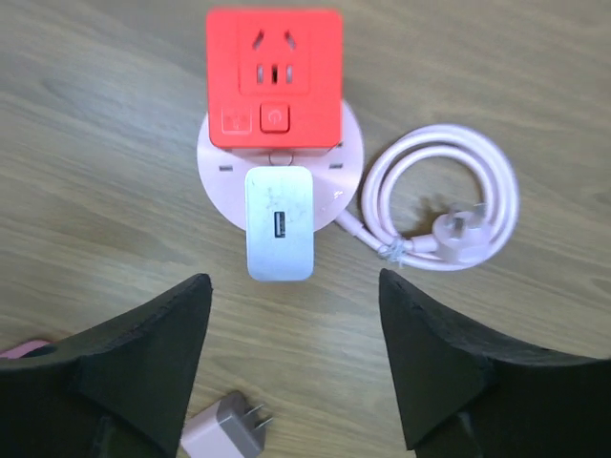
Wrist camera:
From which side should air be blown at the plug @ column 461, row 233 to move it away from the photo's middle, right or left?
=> left
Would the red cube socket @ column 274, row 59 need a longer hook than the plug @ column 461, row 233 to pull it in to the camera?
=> no
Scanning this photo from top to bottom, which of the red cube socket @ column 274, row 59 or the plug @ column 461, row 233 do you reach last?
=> the plug
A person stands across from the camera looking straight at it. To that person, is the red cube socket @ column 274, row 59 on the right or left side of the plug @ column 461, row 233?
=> right
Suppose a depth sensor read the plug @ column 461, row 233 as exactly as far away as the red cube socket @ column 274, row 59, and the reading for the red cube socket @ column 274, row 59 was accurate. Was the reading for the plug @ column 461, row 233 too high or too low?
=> too low
